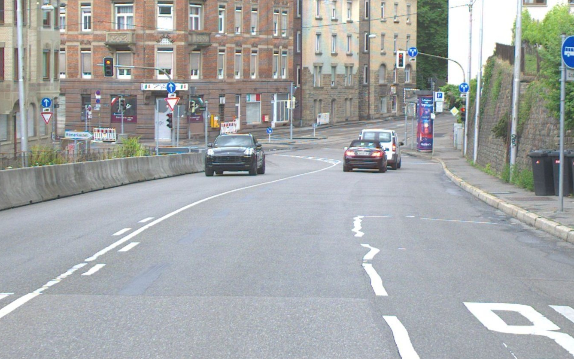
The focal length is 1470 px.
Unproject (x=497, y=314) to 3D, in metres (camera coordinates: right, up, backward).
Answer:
(1.78, -1.13, -12.43)

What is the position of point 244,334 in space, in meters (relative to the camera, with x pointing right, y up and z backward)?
(-0.31, -1.14, -10.92)

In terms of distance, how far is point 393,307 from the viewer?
1265cm

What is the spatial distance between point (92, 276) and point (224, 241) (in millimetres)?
4697

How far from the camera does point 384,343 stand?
1057 cm

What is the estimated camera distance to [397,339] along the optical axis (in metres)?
10.8

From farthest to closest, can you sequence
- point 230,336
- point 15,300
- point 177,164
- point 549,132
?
1. point 177,164
2. point 549,132
3. point 15,300
4. point 230,336

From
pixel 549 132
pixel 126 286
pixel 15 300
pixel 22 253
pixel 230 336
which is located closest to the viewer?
pixel 230 336

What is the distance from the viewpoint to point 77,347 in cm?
1020

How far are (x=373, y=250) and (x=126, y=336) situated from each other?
319 inches

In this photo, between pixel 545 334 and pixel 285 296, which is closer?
pixel 545 334

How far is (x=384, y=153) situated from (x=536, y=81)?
47.0 feet

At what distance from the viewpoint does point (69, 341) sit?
1050 centimetres

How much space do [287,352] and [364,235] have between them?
11.5 m

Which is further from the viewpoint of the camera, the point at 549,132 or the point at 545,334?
the point at 549,132

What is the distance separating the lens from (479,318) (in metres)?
12.0

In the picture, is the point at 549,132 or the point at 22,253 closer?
the point at 22,253

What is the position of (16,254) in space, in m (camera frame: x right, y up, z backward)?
(-3.36, -0.91, -18.26)

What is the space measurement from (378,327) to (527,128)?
108 feet

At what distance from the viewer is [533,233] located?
23.5 m

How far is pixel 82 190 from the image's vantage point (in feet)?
123

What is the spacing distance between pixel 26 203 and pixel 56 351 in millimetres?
21601

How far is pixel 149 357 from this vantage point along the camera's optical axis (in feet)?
32.1
